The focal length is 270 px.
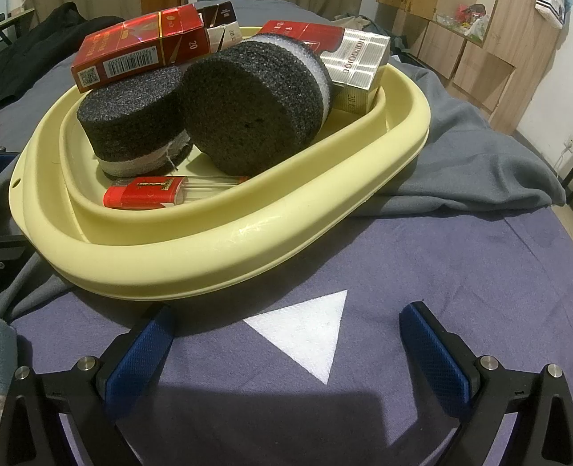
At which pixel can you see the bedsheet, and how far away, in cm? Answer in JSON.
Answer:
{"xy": [418, 242], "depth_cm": 17.1}

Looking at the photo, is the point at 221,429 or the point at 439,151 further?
the point at 439,151

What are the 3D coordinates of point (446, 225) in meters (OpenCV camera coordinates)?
(0.116, -0.004, 0.178)

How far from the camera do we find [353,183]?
108 mm

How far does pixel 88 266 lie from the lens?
0.264 ft

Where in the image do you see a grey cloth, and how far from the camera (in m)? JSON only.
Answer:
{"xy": [485, 162], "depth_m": 0.189}

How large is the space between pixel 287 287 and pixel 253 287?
0.057ft

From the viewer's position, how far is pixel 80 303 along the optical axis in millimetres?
119

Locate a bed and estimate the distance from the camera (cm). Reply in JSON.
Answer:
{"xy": [418, 278], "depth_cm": 15.4}

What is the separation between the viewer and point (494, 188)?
17.6cm

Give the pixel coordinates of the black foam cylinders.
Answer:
(258, 118)

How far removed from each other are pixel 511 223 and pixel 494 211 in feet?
0.066

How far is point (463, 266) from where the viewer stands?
0.522ft

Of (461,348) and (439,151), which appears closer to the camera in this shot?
(461,348)

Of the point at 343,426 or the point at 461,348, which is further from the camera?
the point at 343,426

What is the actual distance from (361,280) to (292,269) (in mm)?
40

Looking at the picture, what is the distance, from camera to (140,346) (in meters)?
0.083

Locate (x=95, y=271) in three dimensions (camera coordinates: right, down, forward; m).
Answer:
(-0.066, 0.014, 0.080)

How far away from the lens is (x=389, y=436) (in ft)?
0.329

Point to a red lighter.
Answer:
(145, 192)

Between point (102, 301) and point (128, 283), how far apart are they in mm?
64

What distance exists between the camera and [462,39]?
115.1 centimetres
